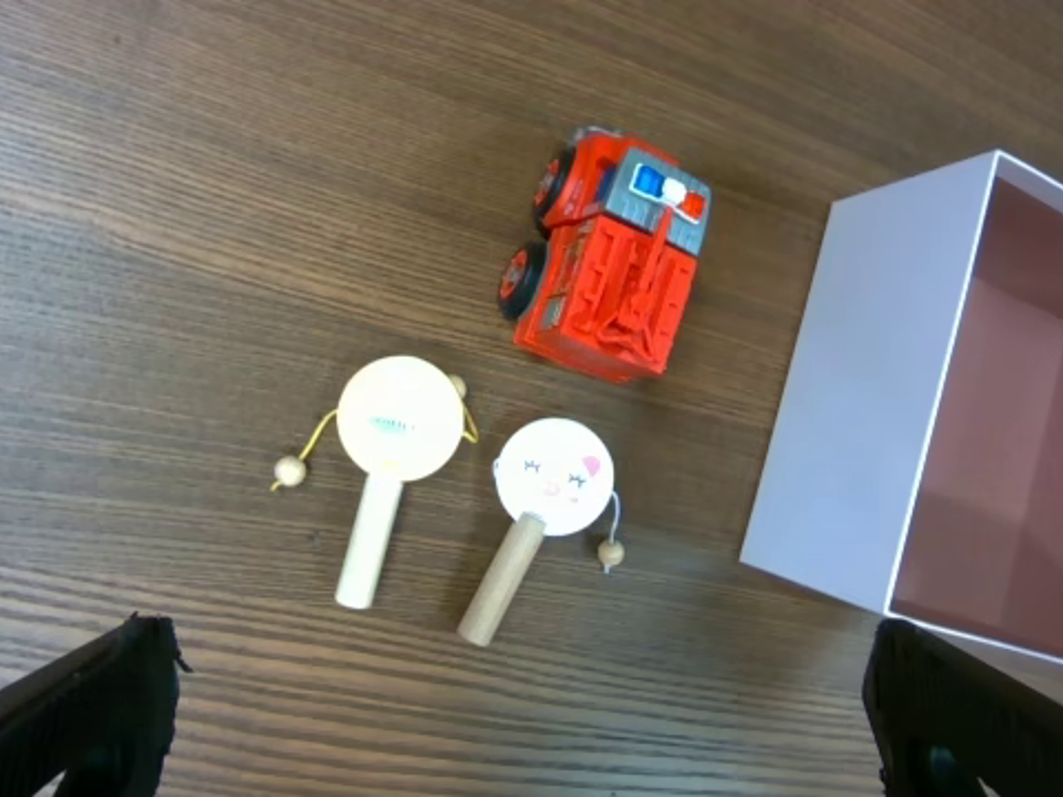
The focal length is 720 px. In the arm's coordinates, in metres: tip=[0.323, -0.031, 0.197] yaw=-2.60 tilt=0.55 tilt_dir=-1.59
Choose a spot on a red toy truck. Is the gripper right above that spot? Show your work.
Red toy truck: pixel (596, 284)
Where the gripper would land: (364, 483)
Error right in the picture ≈ 0.073 m
Error up in the picture ≈ 0.075 m
Picture right, in the arm's axes = (cos(yaw), sin(yaw)) = (cos(-2.60), sin(-2.60)) = (-0.857, -0.516)
Picture up, in the arm's axes = (-sin(yaw), cos(yaw)) = (0.516, -0.857)
Move = error right * picture right + error up * picture up = 0.073 * (-0.857, -0.516) + 0.075 * (0.516, -0.857) = (-0.024, -0.102) m
New position = tip + move = (0.323, -0.031) + (-0.024, -0.102) = (0.299, -0.133) m
Length of the move = sqrt((-0.024)^2 + (-0.102)^2) = 0.105 m
Lined up (within 0.02 m)? 0.105 >= 0.02, so no
